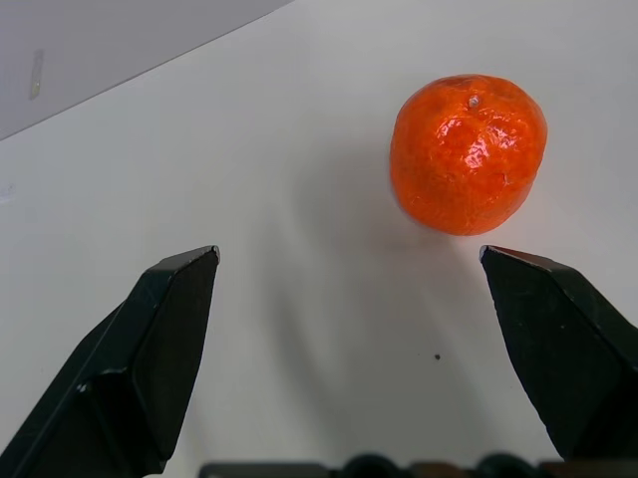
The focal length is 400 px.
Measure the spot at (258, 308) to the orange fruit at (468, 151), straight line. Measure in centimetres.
12.5cm
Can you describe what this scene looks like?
A shiny, bumpy orange object that looks like a small citrus fruit sits on a plain white surface. Two dark gripper fingers reach in from the lower left and right, and a straight edge or seam crosses the upper left corner. There is also a tiny dark speck on the surface.
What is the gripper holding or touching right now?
The gripper appears to be holding nothing, as its fingers are open with an empty gap between them.
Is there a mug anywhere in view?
No, there isn't.
